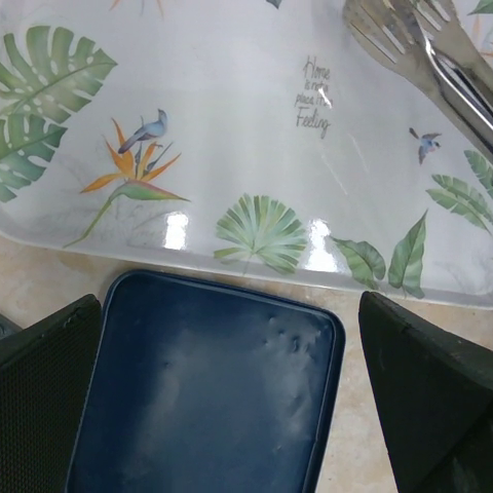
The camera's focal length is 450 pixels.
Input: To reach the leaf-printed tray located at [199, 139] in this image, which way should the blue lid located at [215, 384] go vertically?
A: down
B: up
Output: B
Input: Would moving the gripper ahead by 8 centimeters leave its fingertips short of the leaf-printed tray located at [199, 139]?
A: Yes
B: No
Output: A
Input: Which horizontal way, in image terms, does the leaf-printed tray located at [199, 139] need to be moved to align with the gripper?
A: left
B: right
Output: B
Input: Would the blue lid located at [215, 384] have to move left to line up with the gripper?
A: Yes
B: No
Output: B
